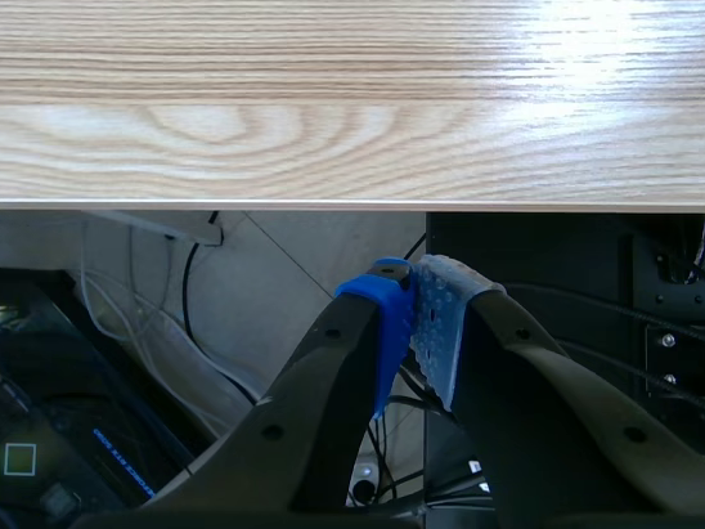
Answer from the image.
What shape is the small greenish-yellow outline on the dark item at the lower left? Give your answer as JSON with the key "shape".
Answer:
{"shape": "square"}
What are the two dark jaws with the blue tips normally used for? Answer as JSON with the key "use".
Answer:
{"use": "gripping and picking up objects"}
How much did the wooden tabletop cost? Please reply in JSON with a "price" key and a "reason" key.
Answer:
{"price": null, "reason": "The photo can't show what the tabletop cost."}
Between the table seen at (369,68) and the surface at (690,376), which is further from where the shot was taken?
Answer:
the surface at (690,376)
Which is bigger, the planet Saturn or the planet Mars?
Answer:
Saturn
